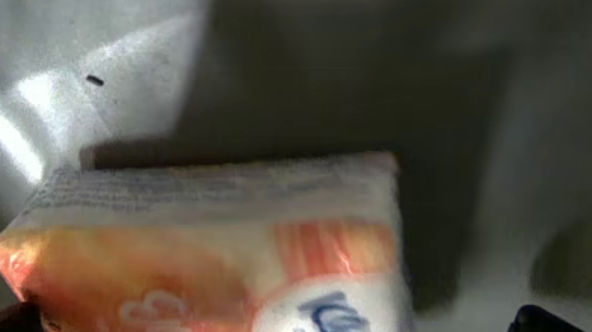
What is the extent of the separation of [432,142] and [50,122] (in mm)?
79

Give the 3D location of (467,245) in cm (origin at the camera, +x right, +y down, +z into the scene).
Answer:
(3.5, 1.6, 10.3)

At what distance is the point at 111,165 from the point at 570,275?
99 mm

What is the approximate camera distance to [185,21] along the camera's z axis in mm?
88

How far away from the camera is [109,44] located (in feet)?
0.301

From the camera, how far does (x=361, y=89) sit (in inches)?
3.53

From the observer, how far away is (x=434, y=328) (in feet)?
0.380

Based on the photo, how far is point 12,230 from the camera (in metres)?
0.089

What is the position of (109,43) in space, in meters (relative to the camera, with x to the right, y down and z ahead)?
(-0.036, -0.024, 0.092)

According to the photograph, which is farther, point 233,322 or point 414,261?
point 414,261

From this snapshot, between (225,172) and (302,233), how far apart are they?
26mm

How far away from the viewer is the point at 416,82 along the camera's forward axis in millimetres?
88

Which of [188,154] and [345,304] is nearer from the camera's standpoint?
[345,304]

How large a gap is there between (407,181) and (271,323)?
0.124 feet

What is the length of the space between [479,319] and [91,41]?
101 mm

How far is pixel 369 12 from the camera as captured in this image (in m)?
0.083

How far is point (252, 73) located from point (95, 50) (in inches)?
1.23

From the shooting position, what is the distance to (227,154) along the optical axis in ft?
0.329

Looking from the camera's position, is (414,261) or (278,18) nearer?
(278,18)

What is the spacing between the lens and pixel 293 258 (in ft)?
0.257

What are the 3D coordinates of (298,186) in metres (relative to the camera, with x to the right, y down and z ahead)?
(0.000, 0.004, 0.088)
